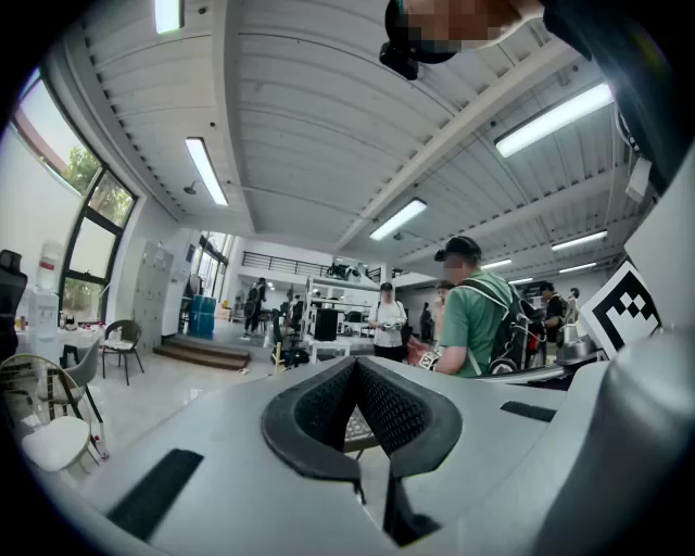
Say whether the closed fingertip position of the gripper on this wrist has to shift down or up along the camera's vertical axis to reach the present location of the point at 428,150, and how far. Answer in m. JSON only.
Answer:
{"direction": "up", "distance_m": 1.287}

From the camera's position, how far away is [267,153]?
4.920 feet

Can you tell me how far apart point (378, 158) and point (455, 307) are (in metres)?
1.707

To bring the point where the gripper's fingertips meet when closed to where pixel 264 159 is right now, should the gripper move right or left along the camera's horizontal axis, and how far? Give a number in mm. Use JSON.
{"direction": "left", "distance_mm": 1021}

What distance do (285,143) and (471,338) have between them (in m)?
2.252

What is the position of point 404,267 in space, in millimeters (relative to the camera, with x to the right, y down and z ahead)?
(1601, -278, 4628)

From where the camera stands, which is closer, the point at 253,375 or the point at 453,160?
the point at 453,160

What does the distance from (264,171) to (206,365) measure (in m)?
3.079

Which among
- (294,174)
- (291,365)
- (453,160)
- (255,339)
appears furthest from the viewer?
(255,339)

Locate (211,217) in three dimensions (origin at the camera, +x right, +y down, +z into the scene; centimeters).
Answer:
(-300.1, -129.5, 282.3)

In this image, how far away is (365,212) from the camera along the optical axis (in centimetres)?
247.3

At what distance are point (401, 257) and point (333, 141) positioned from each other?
351.0cm

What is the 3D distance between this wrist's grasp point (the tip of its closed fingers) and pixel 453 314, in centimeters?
71.9

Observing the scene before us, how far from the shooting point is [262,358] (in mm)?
2920

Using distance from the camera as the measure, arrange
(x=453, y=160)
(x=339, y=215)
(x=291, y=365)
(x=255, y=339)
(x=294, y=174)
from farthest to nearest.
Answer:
(x=255, y=339), (x=339, y=215), (x=291, y=365), (x=294, y=174), (x=453, y=160)

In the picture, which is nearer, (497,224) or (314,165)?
(314,165)

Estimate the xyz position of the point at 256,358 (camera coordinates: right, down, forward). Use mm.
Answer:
(-1858, 1643, 2836)

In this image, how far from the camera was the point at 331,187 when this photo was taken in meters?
2.084

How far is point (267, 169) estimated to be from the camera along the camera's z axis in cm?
175.1

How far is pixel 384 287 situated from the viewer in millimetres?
2470

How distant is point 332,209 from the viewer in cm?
258.1

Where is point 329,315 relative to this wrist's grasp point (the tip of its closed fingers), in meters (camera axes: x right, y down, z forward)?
(-0.302, 0.514, 2.267)

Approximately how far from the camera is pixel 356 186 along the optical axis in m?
2.030

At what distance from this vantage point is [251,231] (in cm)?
317.4

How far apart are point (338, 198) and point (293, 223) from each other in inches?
47.80

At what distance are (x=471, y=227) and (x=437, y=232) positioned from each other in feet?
2.220

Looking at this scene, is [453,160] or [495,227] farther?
[495,227]
